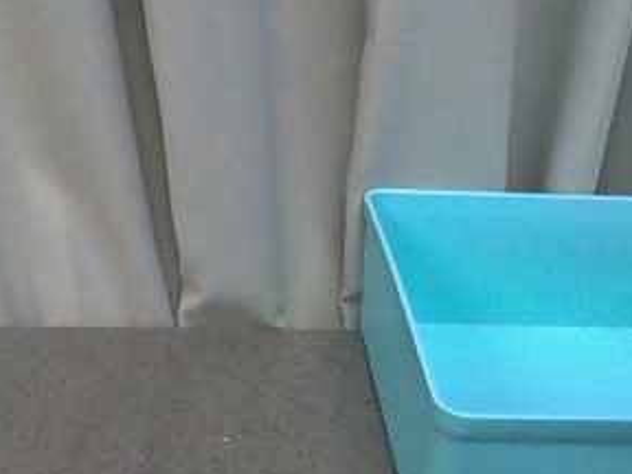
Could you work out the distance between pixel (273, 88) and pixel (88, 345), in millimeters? A string stretched from pixel (273, 88) to pixel (88, 345) would measure 212 millimeters.
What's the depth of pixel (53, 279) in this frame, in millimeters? Looking through the camera, pixel (53, 279) is about 599 millimeters away.
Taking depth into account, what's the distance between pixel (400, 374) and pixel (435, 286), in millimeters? The direct distance between pixel (400, 374) and pixel (435, 286) works out to 167 millimeters.
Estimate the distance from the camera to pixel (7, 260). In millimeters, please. As far as I can tell, pixel (7, 260) is 590 millimeters from the camera.
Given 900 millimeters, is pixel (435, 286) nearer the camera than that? yes
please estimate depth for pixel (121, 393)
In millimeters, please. From where the picture was taken, pixel (121, 393) is about 545 millimeters away.
